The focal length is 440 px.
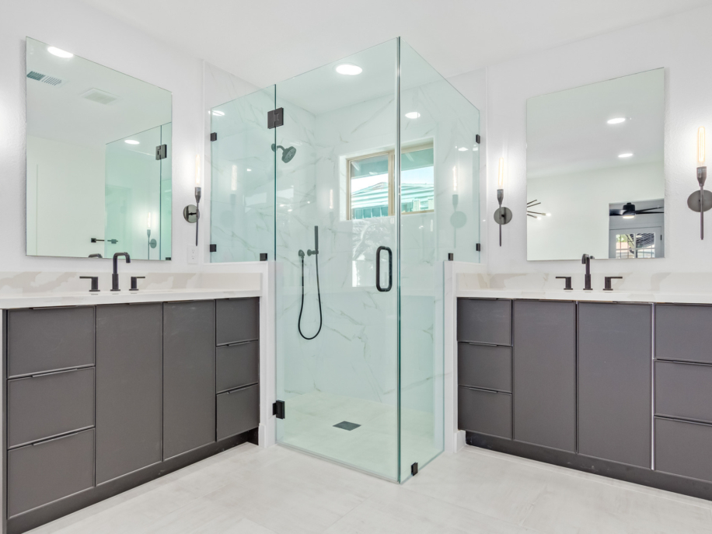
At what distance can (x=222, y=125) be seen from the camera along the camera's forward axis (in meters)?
3.02

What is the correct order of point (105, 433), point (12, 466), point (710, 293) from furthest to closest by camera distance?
point (710, 293) > point (105, 433) > point (12, 466)

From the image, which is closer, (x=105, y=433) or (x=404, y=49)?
(x=105, y=433)

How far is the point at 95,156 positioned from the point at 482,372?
253 centimetres

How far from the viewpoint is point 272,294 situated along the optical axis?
105 inches

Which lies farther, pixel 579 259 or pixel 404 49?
pixel 579 259

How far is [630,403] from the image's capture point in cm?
217

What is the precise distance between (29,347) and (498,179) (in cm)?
279

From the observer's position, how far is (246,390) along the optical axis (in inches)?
101

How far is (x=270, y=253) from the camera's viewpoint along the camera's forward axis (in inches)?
106

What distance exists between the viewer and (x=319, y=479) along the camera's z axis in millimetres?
2204

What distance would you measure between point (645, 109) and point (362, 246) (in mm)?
1843

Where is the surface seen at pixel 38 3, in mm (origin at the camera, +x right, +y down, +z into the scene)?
(-1619, -1343, 2164)

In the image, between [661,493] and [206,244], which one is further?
[206,244]

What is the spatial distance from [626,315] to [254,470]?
2056 millimetres

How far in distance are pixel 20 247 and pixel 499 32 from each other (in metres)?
2.92

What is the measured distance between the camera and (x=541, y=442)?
2.40 metres

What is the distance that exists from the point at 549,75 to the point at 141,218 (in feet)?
9.07

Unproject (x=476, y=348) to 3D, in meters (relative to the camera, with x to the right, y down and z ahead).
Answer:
(0.71, 0.49, 2.62)

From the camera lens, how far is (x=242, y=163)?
2.95 meters

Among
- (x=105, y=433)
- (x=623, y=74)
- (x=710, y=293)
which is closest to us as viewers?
(x=105, y=433)

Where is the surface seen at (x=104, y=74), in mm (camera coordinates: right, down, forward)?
(-1438, -1102, 2440)

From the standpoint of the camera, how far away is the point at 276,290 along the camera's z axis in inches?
106
